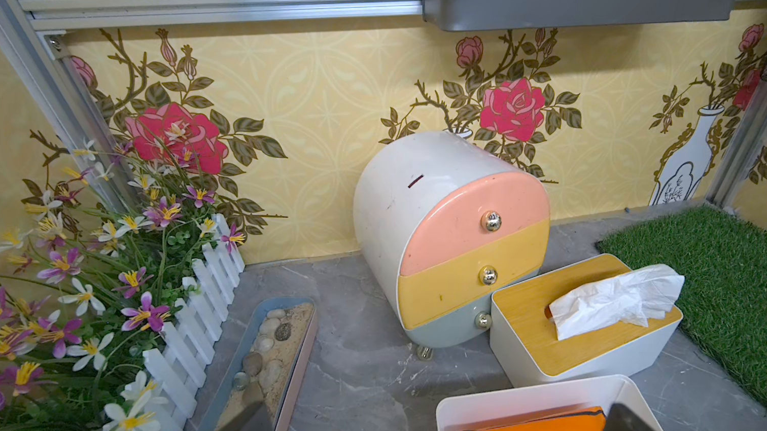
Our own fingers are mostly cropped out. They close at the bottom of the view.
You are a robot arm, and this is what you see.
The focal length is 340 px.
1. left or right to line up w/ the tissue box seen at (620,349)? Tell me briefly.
Hmm, right.
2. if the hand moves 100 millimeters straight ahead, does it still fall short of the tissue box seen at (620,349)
yep
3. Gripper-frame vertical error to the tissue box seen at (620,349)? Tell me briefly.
Move 202 millimeters down.
